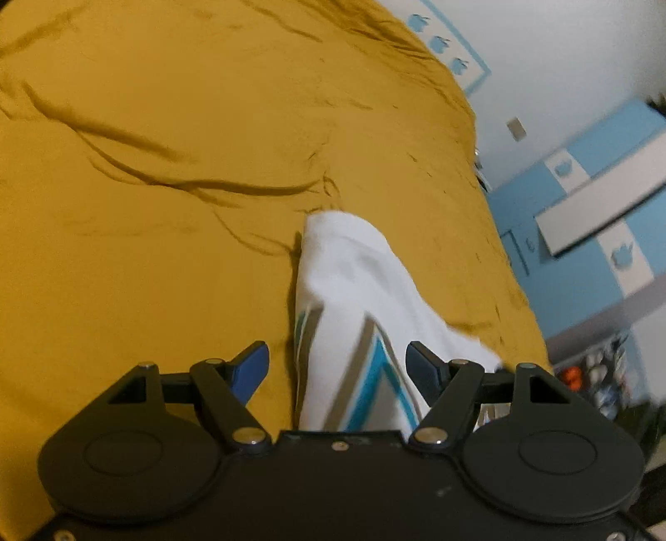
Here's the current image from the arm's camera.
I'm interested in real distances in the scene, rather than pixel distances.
The distance of point column 141, row 326 from point column 435, row 65 is about 153 centimetres.
The distance of point column 201, row 30 from point column 302, row 6 is about 73 centimetres.
The distance of point column 564, row 102 from point column 291, row 363 is about 222 centimetres.
Seen from the camera, point column 302, row 6 lies at a depth of 75 centimetres.
From the viewpoint of this photo, point column 149, row 284 is 14 centimetres away.
